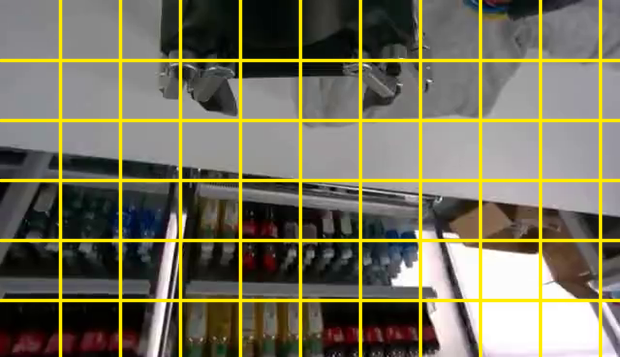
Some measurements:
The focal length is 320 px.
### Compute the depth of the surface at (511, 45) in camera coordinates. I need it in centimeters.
24.7

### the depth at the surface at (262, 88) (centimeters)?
26.6

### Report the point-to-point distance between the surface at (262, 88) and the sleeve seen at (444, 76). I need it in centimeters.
15.3

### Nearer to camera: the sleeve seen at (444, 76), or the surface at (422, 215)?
sleeve seen at (444, 76)

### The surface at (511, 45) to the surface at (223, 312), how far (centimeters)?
97.9

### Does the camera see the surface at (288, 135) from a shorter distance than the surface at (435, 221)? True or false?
True

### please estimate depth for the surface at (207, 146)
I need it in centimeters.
32.0

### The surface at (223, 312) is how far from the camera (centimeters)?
96.6

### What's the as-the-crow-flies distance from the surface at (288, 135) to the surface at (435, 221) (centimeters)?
209.8

